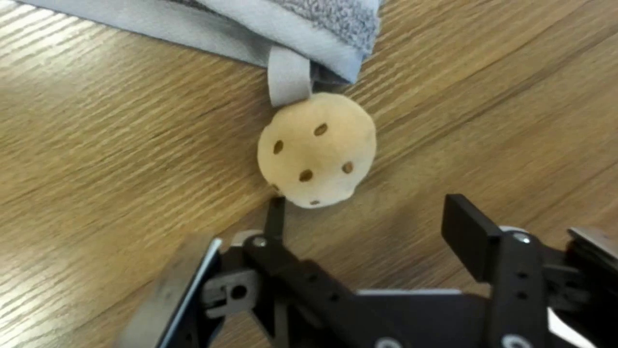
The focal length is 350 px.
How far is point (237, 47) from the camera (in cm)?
16.1
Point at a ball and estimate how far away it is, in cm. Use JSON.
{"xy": [317, 151], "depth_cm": 14.4}
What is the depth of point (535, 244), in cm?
12.0
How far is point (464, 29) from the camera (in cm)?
18.5
